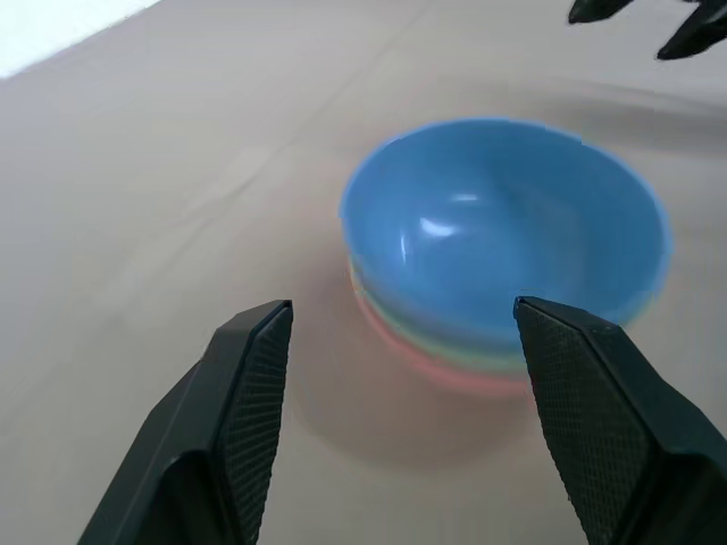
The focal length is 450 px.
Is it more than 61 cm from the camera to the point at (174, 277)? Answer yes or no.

No.

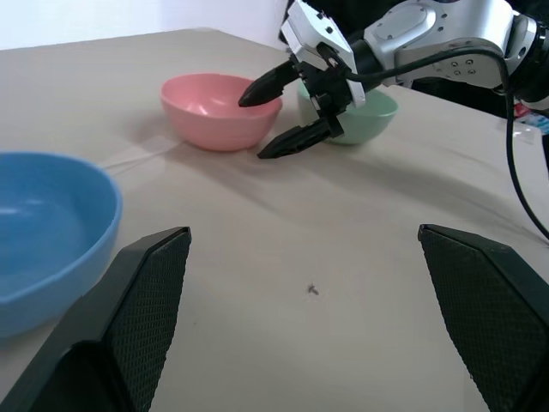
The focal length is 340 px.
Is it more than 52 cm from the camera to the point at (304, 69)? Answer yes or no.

No.

